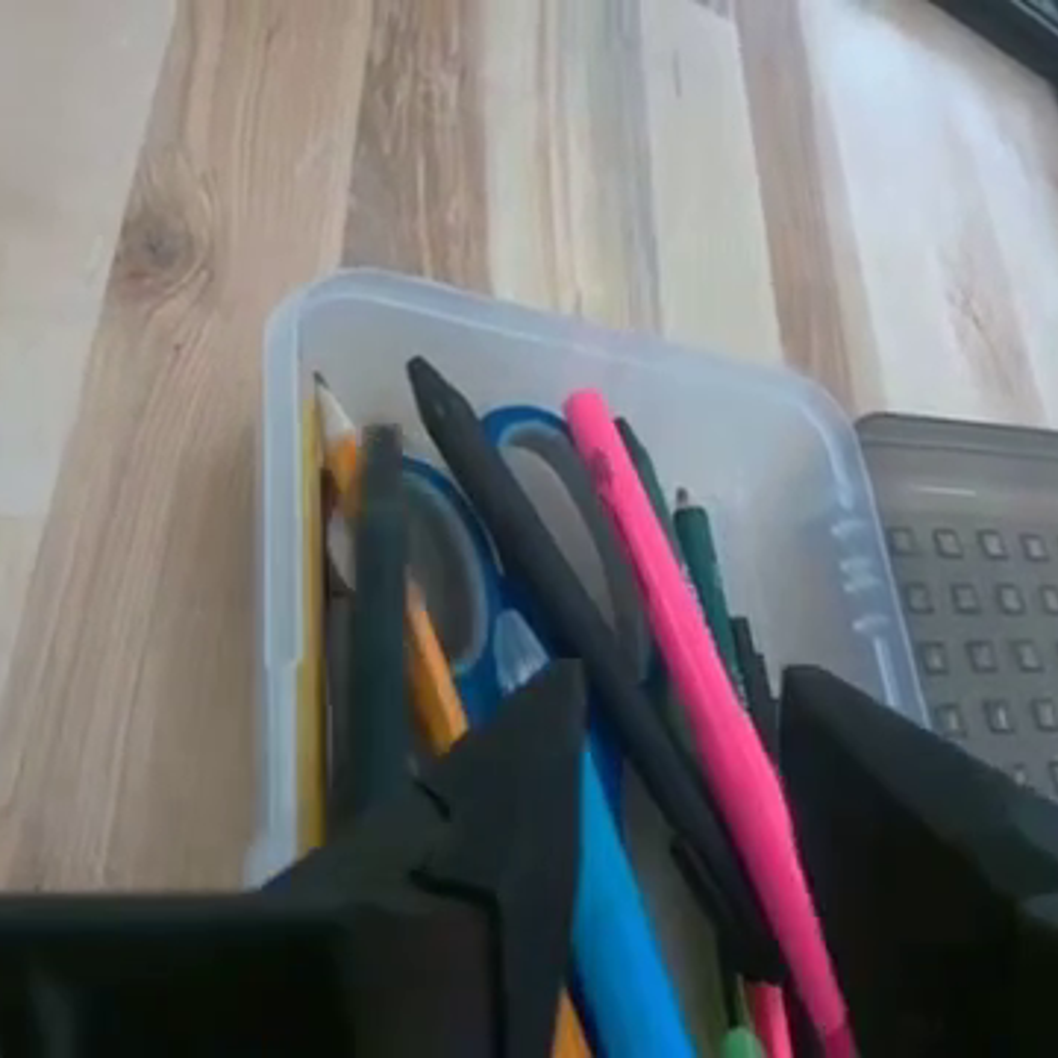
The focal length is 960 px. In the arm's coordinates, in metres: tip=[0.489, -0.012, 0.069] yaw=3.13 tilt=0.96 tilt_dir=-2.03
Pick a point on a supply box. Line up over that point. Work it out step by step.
Supply box: pixel (812, 501)
Spot straight below the gripper: (412, 815)
Error right in the picture ≈ 0.087 m
Error up in the picture ≈ 0.080 m
Picture right, in the arm's axes = (cos(yaw), sin(yaw)) = (cos(3.13), sin(3.13)) = (-1.000, 0.012)
Picture up, in the arm's axes = (-sin(yaw), cos(yaw)) = (-0.012, -1.000)
Move = error right · picture right + error up · picture up = 0.087 · (-1.000, 0.012) + 0.080 · (-0.012, -1.000) = (-0.088, -0.079) m
Goal = tip + move = (0.489, -0.012) + (-0.088, -0.079) = (0.401, -0.091) m
Distance to move = √((-0.088)² + (-0.079)²) = 0.118 m
Already lined up (within 0.02 m)? 0.118 ≥ 0.02, so no
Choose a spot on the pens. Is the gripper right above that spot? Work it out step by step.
Pens: pixel (730, 730)
Spot straight below the gripper: (412, 815)
Error right in the picture ≈ 0.050 m
Error up in the picture ≈ 0.017 m
Picture right, in the arm's axes = (cos(yaw), sin(yaw)) = (cos(3.13), sin(3.13)) = (-1.000, 0.012)
Picture up, in the arm's axes = (-sin(yaw), cos(yaw)) = (-0.012, -1.000)
Move = error right · picture right + error up · picture up = 0.050 · (-1.000, 0.012) + 0.017 · (-0.012, -1.000) = (-0.050, -0.016) m
Goal = tip + move = (0.489, -0.012) + (-0.050, -0.016) = (0.439, -0.028) m
Distance to move = √((-0.050)² + (-0.016)²) = 0.052 m
Lined up (within 0.02 m)? 0.052 ≥ 0.02, so no
